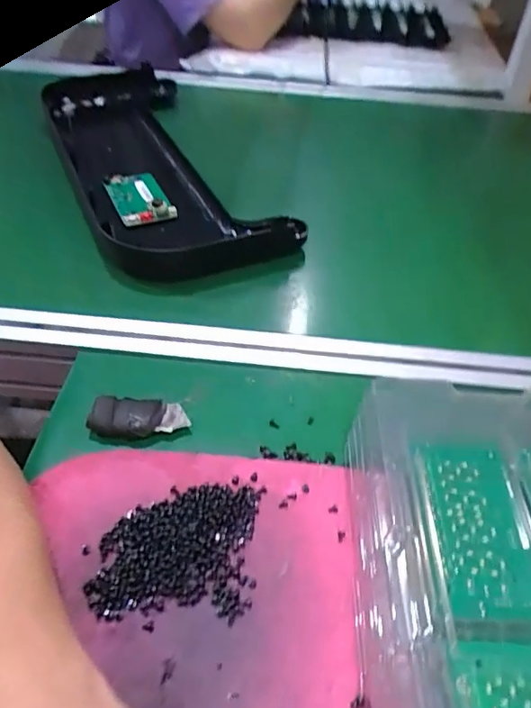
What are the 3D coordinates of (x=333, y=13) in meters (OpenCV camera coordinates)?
(0.151, -0.756, 1.215)

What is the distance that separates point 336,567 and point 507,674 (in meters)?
0.111

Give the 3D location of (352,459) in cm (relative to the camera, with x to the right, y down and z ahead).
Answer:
(6.3, 7.7, 39.9)

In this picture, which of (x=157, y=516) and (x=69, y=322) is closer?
(x=157, y=516)

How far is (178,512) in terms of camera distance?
1.172 feet

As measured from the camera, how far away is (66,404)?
17.27 inches

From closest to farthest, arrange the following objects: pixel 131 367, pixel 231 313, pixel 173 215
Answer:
pixel 131 367 → pixel 231 313 → pixel 173 215

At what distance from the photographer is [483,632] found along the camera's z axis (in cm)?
27.0

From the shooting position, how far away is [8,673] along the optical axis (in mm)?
231

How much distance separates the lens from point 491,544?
303mm

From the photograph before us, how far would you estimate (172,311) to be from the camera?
524 mm

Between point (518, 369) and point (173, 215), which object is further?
point (173, 215)

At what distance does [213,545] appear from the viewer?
13.60 inches

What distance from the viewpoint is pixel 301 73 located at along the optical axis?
1002 mm

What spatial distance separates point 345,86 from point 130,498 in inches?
35.33

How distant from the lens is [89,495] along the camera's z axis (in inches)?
14.63

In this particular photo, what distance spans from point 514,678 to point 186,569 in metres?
0.183

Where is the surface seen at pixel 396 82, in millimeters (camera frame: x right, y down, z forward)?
(232, -480, 969)

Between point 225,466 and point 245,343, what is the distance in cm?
13.9

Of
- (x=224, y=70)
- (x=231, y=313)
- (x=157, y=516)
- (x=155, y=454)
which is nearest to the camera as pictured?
(x=157, y=516)

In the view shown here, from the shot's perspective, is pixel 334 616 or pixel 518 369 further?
pixel 518 369

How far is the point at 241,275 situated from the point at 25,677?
415mm

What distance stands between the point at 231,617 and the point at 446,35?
43.79 inches
